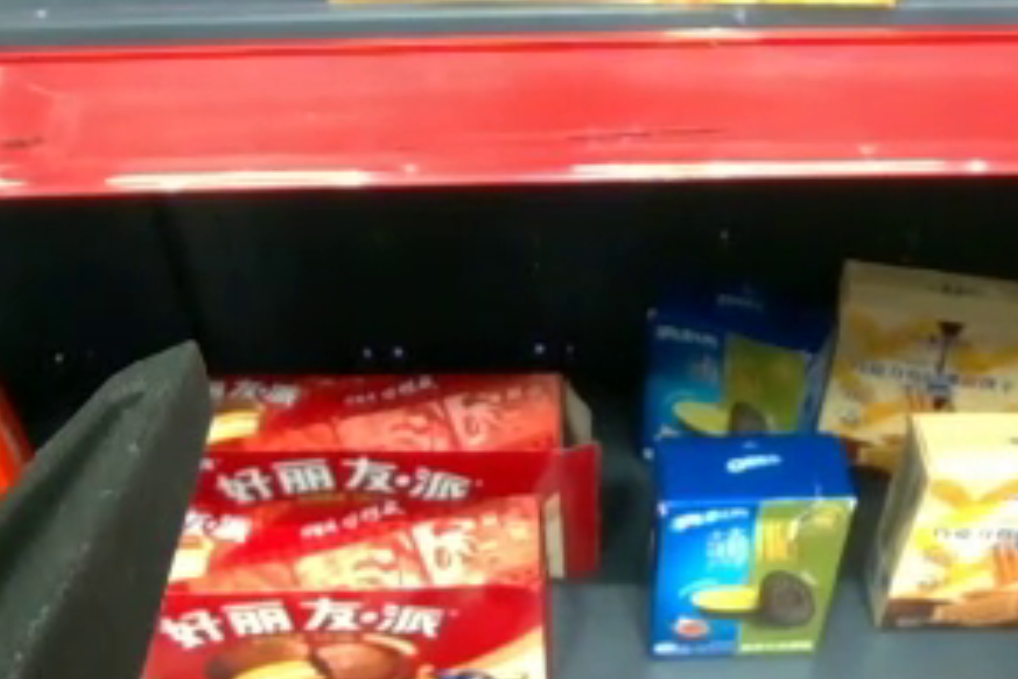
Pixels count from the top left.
Q: Do you know how wide the blue box located at (757, 491) is?
A: Around 9.7 cm
Q: Where along the depth axis is the blue box located at (757, 491), counting from the camera?
A: Around 56.9 cm
